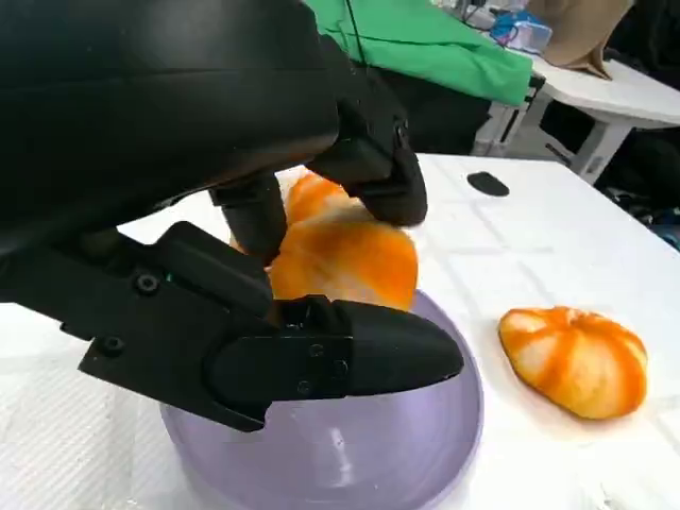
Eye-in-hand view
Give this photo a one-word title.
Grasping

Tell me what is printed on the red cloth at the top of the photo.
The cloth is green, with no visible print.

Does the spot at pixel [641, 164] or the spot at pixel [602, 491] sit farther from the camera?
the spot at pixel [641, 164]

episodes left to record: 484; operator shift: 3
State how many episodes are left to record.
There are 484 episodes left to record.

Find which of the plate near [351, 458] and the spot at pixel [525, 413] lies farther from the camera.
the spot at pixel [525, 413]

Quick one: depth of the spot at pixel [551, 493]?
24.7 centimetres

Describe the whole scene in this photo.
A black robotic gripper holds an orange-and-cream, bread-like item above a purple plate on a white table. A similar item rests on the table to the right of the plate. Behind it are a green cloth and another white table with assorted things on it.

